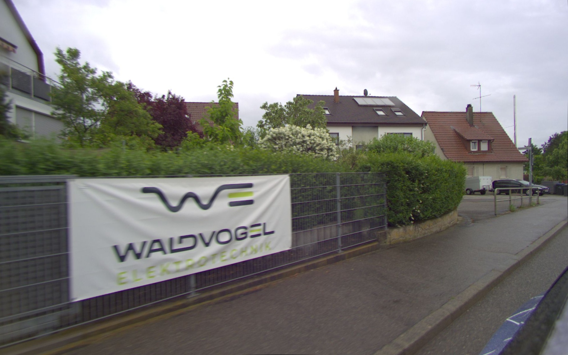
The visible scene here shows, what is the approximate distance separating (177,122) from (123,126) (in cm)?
389

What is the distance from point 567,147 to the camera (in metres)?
66.0

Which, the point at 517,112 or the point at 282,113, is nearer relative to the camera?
the point at 282,113

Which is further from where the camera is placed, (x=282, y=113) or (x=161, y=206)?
(x=282, y=113)

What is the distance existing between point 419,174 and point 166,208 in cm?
522

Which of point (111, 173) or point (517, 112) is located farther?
point (517, 112)

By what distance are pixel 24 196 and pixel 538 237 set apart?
9.12 metres

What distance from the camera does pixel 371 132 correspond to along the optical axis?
3049cm

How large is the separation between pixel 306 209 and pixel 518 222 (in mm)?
8026

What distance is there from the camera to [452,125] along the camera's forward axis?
3453 cm

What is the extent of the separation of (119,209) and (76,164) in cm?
67

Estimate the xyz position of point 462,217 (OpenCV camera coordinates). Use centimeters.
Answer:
(605, 139, 974)

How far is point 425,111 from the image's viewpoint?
35.6 metres

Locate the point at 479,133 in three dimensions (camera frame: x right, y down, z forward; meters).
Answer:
(22.68, -4.46, 33.40)

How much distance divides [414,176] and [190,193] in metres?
4.85

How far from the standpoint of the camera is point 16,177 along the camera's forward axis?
235 centimetres

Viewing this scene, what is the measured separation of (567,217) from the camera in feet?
33.2

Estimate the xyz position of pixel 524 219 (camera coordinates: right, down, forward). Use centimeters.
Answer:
(788, 142, 945)

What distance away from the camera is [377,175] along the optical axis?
20.3 ft

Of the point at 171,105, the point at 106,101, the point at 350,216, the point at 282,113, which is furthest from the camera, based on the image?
the point at 282,113

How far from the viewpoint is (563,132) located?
74941mm

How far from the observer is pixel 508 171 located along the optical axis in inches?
1287

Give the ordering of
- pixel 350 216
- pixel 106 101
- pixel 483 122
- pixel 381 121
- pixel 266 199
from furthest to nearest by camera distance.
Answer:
pixel 483 122, pixel 381 121, pixel 106 101, pixel 350 216, pixel 266 199
